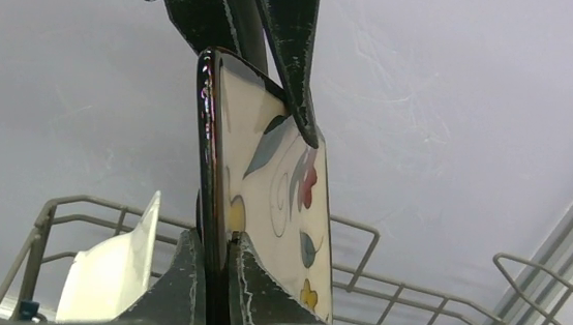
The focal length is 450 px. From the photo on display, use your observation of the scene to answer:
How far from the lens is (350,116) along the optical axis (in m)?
0.468

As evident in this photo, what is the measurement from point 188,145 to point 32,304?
219mm

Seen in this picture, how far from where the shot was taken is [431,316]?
0.534 meters

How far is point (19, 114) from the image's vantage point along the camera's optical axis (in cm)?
41.9

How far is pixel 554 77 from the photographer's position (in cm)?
48.5

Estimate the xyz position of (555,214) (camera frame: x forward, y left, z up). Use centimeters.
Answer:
(53.7, -29.8, -6.0)

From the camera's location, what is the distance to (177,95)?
0.437 meters

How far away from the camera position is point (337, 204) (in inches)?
19.50

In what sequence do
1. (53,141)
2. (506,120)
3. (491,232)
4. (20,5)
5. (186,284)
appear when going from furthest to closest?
1. (491,232)
2. (506,120)
3. (53,141)
4. (20,5)
5. (186,284)

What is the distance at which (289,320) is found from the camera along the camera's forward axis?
7.7cm

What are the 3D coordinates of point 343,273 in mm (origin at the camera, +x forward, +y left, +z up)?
(486, -60, -120)

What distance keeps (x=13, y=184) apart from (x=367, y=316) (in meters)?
0.414

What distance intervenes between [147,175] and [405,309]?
329 millimetres

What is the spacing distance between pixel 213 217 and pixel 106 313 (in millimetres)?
128

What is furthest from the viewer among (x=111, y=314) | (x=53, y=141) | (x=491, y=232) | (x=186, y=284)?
(x=491, y=232)

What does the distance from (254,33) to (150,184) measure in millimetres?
321

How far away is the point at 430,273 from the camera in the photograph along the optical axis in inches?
21.25

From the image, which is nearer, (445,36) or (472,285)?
(445,36)

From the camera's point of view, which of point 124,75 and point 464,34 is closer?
point 124,75

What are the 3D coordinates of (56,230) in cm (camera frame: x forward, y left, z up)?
(46.0, 25.3, -7.4)

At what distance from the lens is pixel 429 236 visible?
1.720 ft

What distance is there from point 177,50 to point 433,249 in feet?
1.172

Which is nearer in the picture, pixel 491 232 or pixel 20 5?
pixel 20 5
